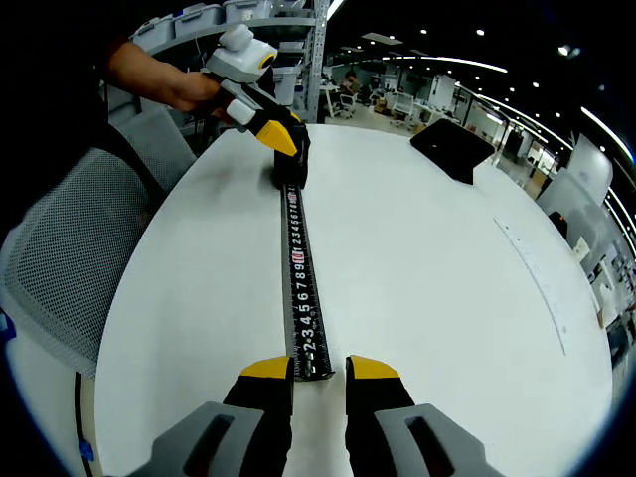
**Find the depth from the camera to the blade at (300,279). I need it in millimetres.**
167 millimetres

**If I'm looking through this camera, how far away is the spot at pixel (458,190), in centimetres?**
35.8 centimetres

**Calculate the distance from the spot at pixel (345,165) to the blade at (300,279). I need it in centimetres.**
25.3 centimetres

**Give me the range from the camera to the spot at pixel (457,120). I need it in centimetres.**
339.2 centimetres

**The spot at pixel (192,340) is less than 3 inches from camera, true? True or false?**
false

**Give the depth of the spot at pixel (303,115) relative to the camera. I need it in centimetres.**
86.2 centimetres

